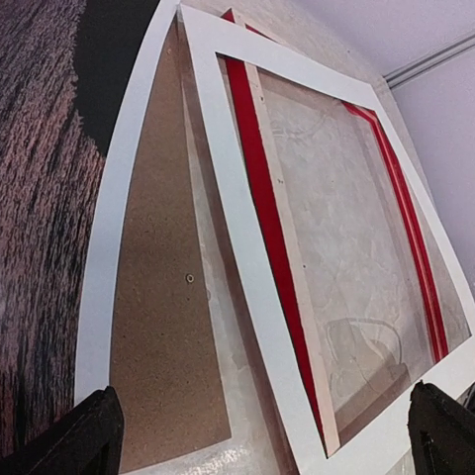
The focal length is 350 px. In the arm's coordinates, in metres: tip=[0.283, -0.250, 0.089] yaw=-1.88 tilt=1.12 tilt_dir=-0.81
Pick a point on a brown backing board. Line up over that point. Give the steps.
Brown backing board: at (164, 365)
Going straight down, the gripper lands at: (144, 402)
Offset right in the image ≈ 0.010 m
Offset up in the image ≈ 0.019 m
Image right, in the arm's axes = (cos(yaw), sin(yaw)) = (cos(-1.88), sin(-1.88)) = (-0.304, -0.953)
Image up, in the arm's axes = (-sin(yaw), cos(yaw)) = (0.953, -0.304)
Move = offset right × image right + offset up × image up = 0.010 × (-0.304, -0.953) + 0.019 × (0.953, -0.304) = (0.015, -0.015) m
Goal = tip + move = (0.283, -0.250) + (0.015, -0.015) = (0.298, -0.265) m
Distance to move = √(0.015² + (-0.015)²) = 0.021 m
Lined up to begin with (within 0.02 m)? 0.021 ≥ 0.02, so no
